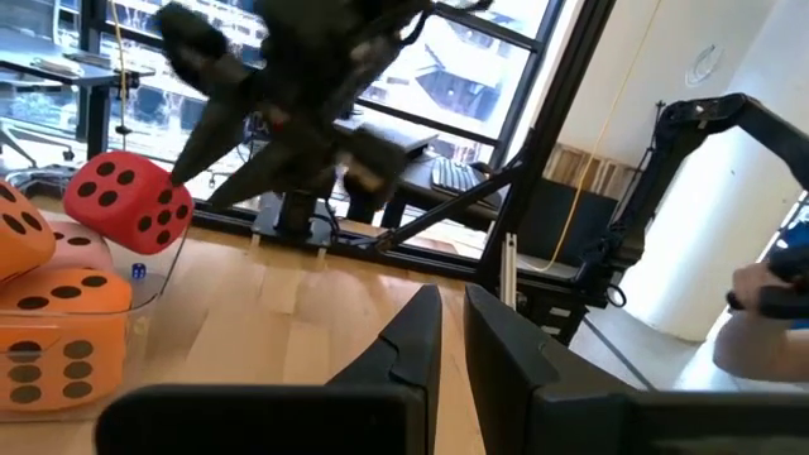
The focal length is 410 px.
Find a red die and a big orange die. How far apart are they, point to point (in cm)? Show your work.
Red die: at (124, 201), depth ≈ 38.5 cm
Big orange die: at (63, 303), depth ≈ 30.1 cm
Offset across the image ≈ 8.3 cm
Depth offset = 38.5 − 30.1 = 8.4 cm
Distance = √(offset across the image² + depth offset²) = √(8.3² + 8.4²) = 11.8 cm
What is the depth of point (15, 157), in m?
2.417
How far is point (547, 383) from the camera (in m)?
0.059
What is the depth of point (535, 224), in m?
3.374
